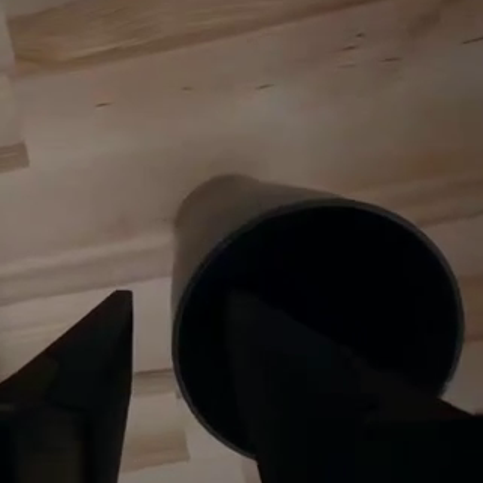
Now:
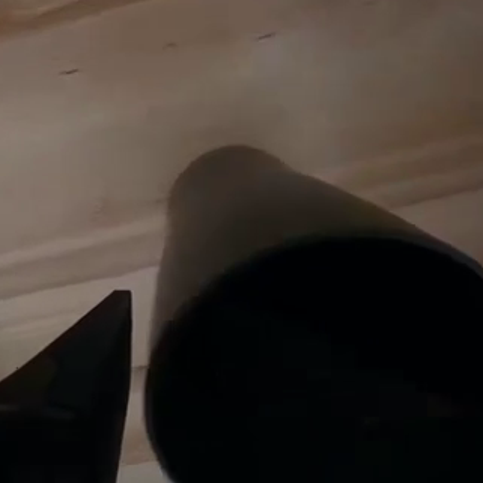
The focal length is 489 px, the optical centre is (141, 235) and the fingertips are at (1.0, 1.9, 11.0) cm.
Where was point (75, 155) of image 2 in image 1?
[98, 176]
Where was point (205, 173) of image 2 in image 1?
[209, 190]
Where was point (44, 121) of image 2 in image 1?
[74, 144]
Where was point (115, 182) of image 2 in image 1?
[129, 202]
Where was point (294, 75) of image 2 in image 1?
[283, 121]
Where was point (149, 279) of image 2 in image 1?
[160, 290]
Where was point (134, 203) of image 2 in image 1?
[145, 221]
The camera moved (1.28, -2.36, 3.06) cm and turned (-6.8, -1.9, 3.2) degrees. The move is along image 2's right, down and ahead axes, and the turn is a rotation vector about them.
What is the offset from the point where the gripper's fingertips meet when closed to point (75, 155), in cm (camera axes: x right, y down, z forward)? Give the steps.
Same point in image 1: (98, 176)
Lens distortion: small
With the camera's turn undone = (98, 176) rotated by (6.8, 1.9, -3.2) degrees = (109, 118)
Parallax in y = 118 - 155 = -37 px
Pixels from centre = 118 - 235 = -117 px
Depth = (focal length * move down - pixels from centre * move ahead) / parallax = (489 * (-2.36) - (-117) * 3.06) / (-37) = (-1154.04 - (-358.02)) / (-37) = -796.02 / (-37) = 21.5 cm
Right of the camera = (x - centre x) * depth / focal length = (75 - 141) * 21.5 / 489 = -2.9 cm
Down from the camera = (y - centre y) * depth / focal length = (155 - 235) * 21.5 / 489 = -3.5 cm
Offset = (right, down, depth) - fingertips = (-2.9, -3.5, 21.5) - (1.0, 1.9, 11.0) = (-3.9, -5.4, 10.5) cm
Would the fingertips close on that exact spot? no
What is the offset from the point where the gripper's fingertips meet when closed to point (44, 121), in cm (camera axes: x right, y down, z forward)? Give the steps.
Same point in image 1: (74, 144)
Lens distortion: small
With the camera's turn undone = (74, 144) rotated by (6.8, 1.9, -3.2) degrees = (82, 86)
Parallax in x = 82 - 44 = 38 px
Pixels from centre = 82 - 141 = -59 px
Depth = (focal length * move right - pixels from centre * move ahead) / parallax = (489 * 1.28 - (-59) * 3.06) / 38 = (625.92 - (-180.54)) / 38 = 806.46 / 38 = 21.2 cm
Right of the camera = (x - centre x) * depth / focal length = (44 - 141) * 21.2 / 489 = -4.2 cm
Down from the camera = (y - centre y) * depth / focal length = (121 - 235) * 21.2 / 489 = -4.9 cm
Offset = (right, down, depth) - fingertips = (-4.2, -4.9, 21.2) - (1.0, 1.9, 11.0) = (-5.2, -6.8, 10.2) cm
Would the fingertips close on that exact spot? no
